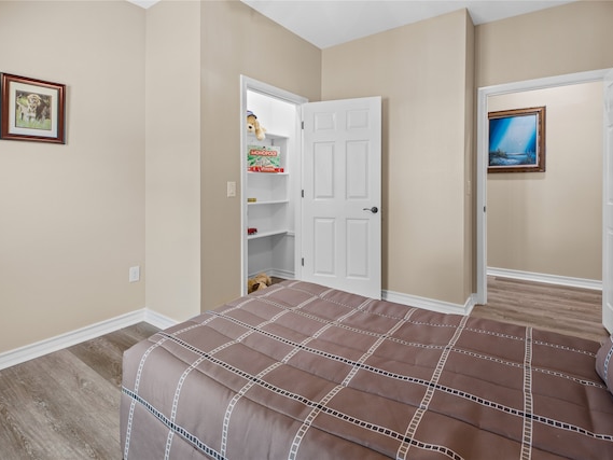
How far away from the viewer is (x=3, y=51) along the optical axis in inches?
91.4

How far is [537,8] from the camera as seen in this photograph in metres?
2.98

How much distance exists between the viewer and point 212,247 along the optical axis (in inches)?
111

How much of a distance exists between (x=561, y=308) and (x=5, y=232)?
472cm

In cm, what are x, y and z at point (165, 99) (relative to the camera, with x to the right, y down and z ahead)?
(-116, -108, 294)

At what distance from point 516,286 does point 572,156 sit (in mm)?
1704

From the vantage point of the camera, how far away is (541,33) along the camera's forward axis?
3.02 m

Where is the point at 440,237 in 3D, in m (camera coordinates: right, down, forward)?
(1.28, 0.07, 3.31)

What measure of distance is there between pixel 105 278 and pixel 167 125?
1359 mm

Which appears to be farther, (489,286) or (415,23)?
(489,286)

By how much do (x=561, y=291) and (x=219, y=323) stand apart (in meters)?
4.20

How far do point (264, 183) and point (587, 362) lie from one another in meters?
3.81

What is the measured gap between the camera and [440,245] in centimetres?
331

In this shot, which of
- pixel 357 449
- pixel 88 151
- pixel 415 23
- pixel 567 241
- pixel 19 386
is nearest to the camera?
pixel 357 449

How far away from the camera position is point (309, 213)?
12.4 feet

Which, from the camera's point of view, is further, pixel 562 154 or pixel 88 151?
pixel 562 154

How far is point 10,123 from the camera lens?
2.36 meters

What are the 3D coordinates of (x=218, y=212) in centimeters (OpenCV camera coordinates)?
(-71, -14, 285)

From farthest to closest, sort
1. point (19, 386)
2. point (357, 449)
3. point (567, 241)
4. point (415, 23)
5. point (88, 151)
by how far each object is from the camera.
point (567, 241) → point (415, 23) → point (88, 151) → point (19, 386) → point (357, 449)

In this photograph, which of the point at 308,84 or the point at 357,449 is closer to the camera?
the point at 357,449

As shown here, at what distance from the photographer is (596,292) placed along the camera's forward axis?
12.9 feet

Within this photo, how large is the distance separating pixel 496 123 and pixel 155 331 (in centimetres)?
473

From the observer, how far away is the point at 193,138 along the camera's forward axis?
2.72m
